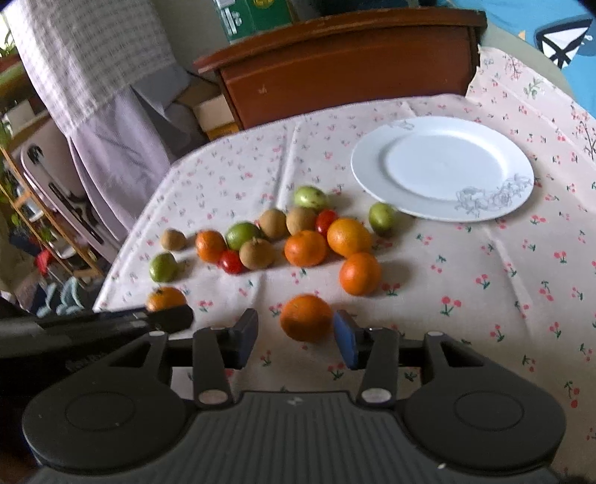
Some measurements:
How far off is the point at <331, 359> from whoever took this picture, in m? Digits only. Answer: 0.165
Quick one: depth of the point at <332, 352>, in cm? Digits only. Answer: 16.8
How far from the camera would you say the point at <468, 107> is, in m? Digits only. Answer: 0.335
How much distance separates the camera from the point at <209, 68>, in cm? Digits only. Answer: 38.2
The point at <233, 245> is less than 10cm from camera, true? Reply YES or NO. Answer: NO
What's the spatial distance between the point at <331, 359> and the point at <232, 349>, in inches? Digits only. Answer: 3.7
